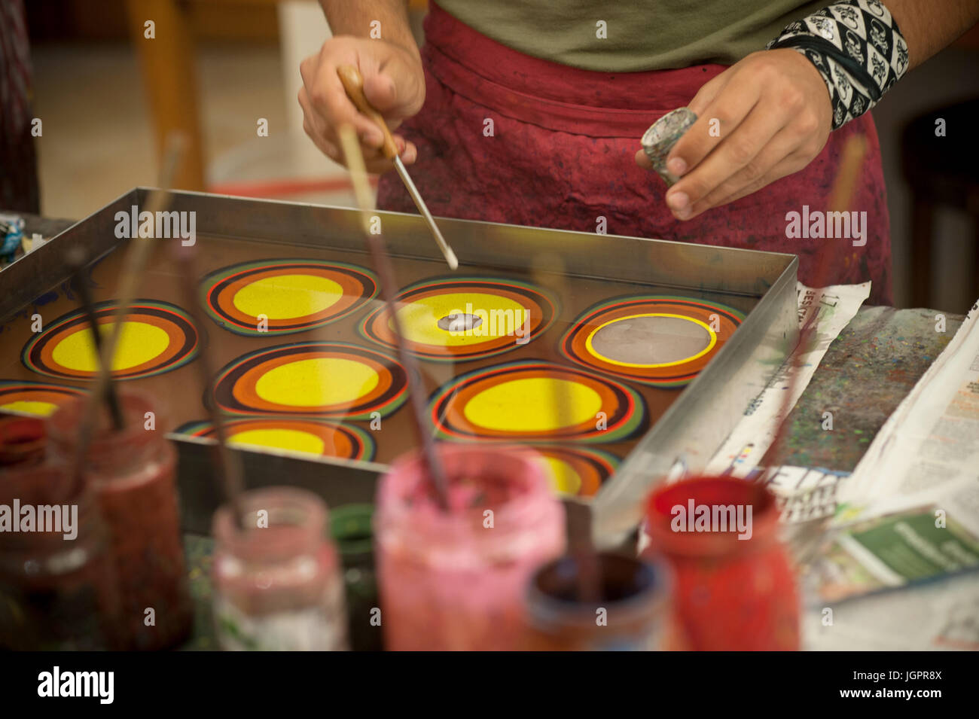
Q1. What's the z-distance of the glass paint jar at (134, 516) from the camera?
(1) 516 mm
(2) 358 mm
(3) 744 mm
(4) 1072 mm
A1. (3) 744 mm

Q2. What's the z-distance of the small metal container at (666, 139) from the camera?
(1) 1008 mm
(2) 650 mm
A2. (1) 1008 mm

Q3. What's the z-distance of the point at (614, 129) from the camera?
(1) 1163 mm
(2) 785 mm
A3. (1) 1163 mm

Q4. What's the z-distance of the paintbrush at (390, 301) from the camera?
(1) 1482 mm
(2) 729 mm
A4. (2) 729 mm

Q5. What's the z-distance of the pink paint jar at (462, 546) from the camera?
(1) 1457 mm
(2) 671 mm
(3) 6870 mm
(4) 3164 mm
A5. (2) 671 mm

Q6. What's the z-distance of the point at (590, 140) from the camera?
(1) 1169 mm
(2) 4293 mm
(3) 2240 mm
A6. (1) 1169 mm

